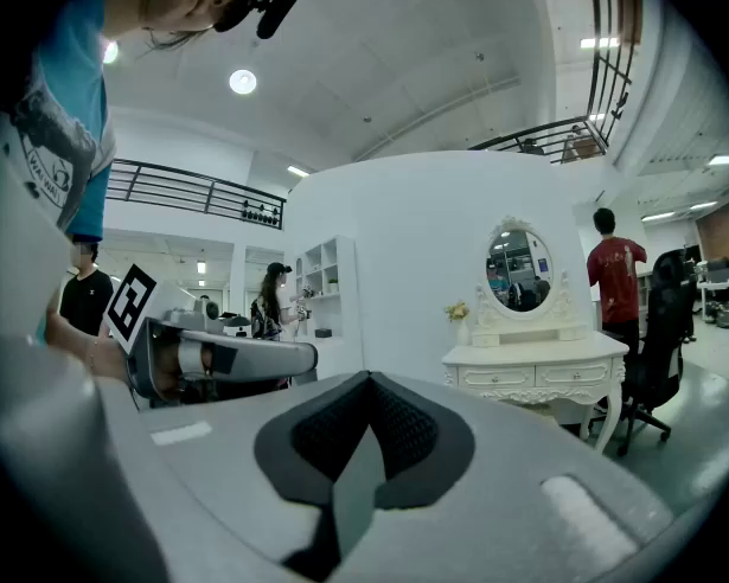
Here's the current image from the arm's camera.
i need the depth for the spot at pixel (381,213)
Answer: 1.751 m
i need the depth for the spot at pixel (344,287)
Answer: 1.813 m
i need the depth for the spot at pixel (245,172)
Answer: 3.066 m
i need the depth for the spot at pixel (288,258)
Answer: 3.120 m
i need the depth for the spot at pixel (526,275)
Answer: 0.944 m
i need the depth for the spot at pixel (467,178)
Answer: 1.162 m
